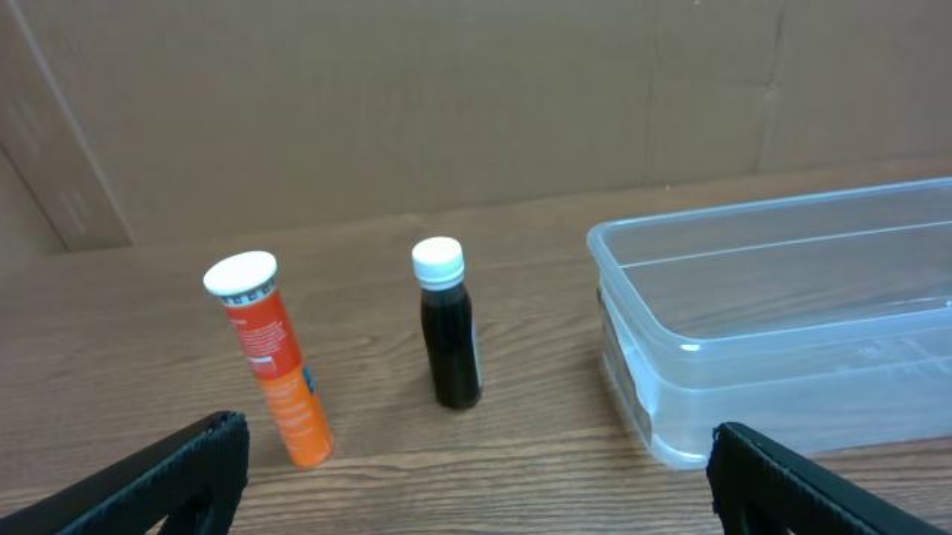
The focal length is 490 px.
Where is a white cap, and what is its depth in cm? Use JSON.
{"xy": [438, 251], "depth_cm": 28.0}
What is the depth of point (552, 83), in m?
0.557
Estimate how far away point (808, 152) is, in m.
0.611
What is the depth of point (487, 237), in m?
0.536
